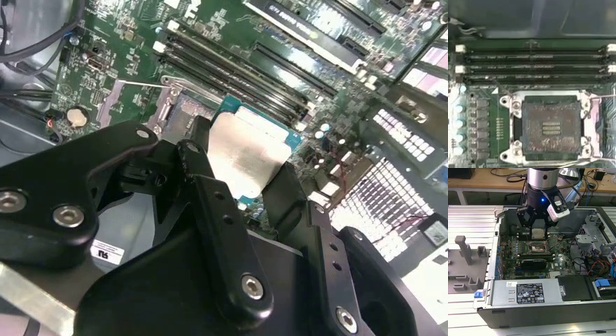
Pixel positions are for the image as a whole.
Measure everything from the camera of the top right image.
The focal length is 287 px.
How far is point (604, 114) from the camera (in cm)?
29.6
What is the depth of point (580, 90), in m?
0.29
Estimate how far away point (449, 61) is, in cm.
29.2
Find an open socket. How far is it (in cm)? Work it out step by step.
Position in the image: (551, 127)
Edges: (510, 128), (596, 127)
Size in pixels = √((596 − 510)² + (128 − 127)²) = 86 px
Real size ≈ 8.6 cm
Distance from the camera = focal length × real size / size in pixels = 287 × 8.6 / 86 = 28.7 cm
